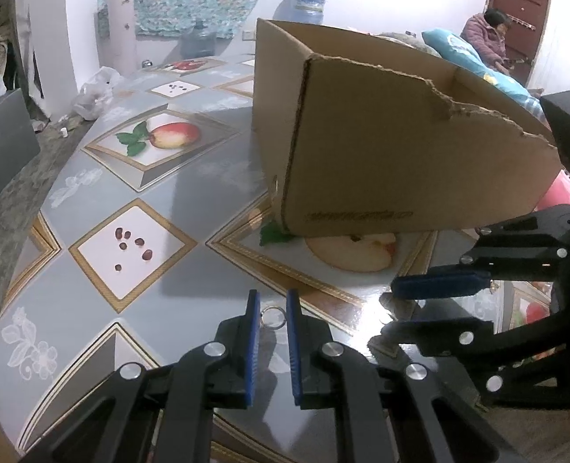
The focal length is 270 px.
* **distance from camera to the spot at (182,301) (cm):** 13.8
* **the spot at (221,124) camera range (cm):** 26.9
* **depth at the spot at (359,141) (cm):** 12.6
